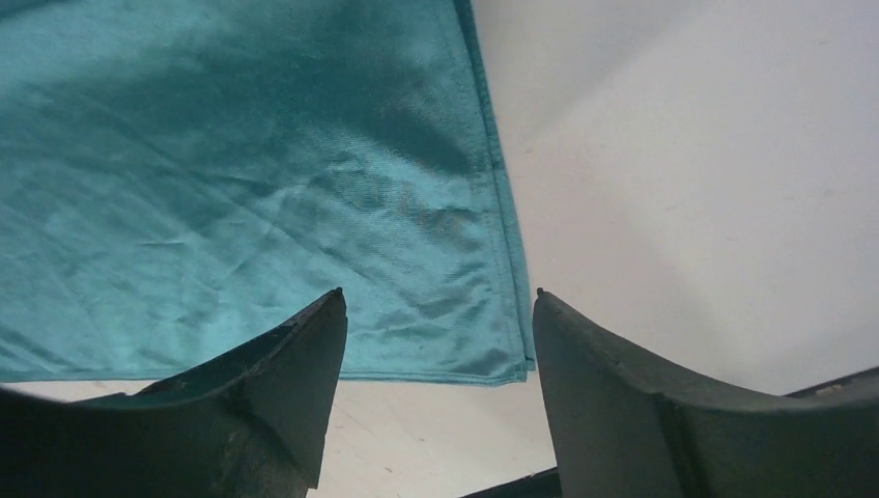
> How far ahead of the fingertips is the cloth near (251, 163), measured along the gripper's pointing direction?
A. 5 cm
B. 8 cm
B. 8 cm
> gripper has to go left to reach the cloth?
A. No
B. Yes
B. Yes
